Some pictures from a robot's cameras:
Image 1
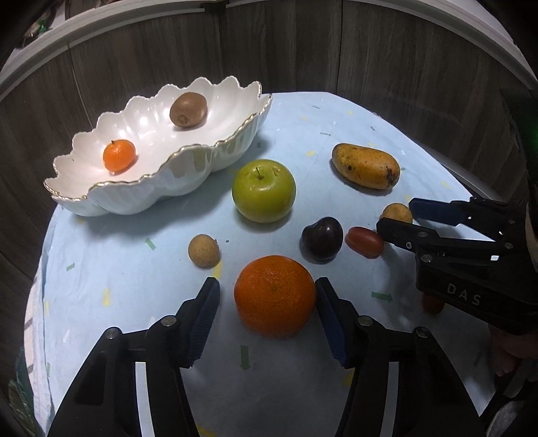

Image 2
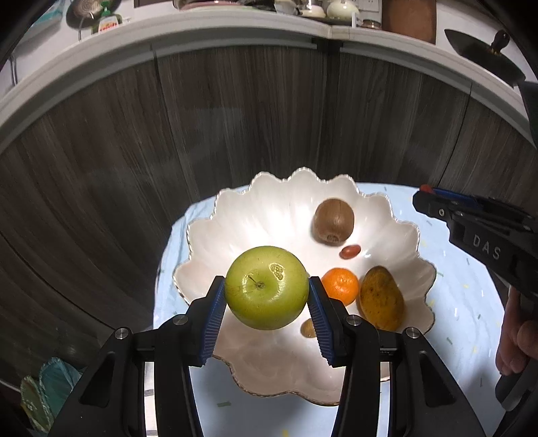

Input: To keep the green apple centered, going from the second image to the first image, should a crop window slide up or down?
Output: Up
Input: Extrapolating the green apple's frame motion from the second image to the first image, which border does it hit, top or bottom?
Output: Top
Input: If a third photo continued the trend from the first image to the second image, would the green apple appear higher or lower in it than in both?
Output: Lower
